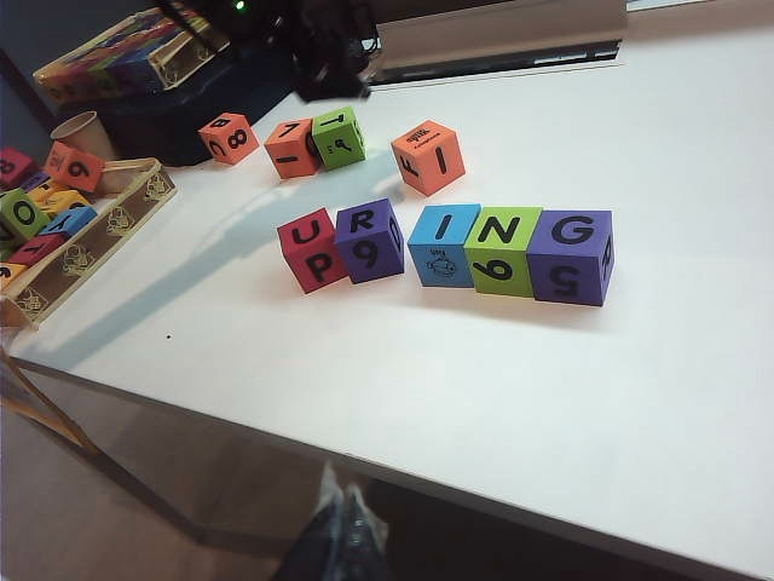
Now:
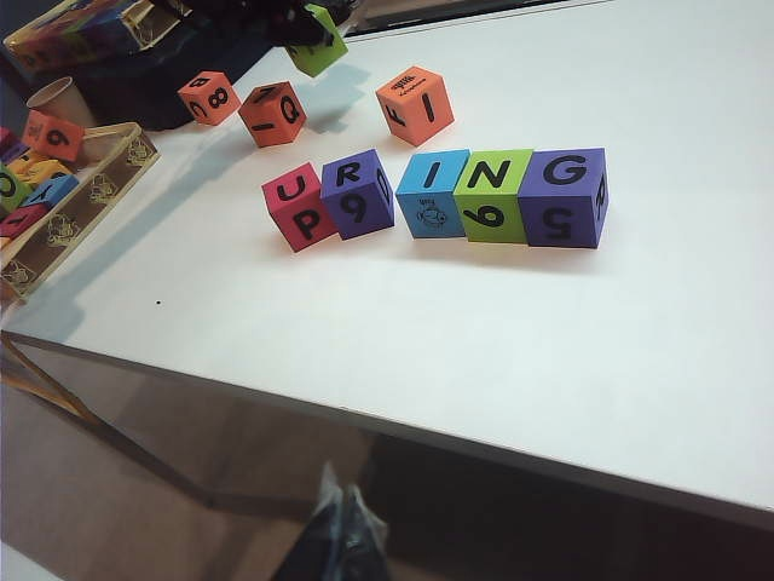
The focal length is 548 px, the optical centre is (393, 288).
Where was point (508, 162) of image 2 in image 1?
[518, 219]
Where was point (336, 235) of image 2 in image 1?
[347, 279]
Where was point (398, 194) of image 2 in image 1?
[410, 243]
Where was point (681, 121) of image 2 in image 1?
[685, 186]
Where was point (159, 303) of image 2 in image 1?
[168, 337]
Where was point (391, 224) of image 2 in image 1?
[401, 271]
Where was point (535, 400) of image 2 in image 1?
[538, 455]
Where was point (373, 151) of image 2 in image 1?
[386, 201]
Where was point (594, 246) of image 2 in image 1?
[599, 304]
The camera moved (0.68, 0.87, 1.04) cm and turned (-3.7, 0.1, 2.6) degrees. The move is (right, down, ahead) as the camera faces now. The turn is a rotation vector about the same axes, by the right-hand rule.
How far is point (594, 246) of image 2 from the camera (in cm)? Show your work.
Same point in image 1: (599, 304)
Lens distortion: small
Without the rotation = (599, 304) rotated by (3.7, -0.1, -2.6) degrees = (598, 259)
Disparity in y = 259 - 246 = 13 px
Pixels from centre = 259 - 288 = -29 px
Depth = (focal length · move down - pixels from centre · move ahead) / disparity = (548 · 0.87 - (-29) · 1.04) / 13 = (476.76 - (-30.16)) / 13 = 506.92 / 13 = 39.0 cm
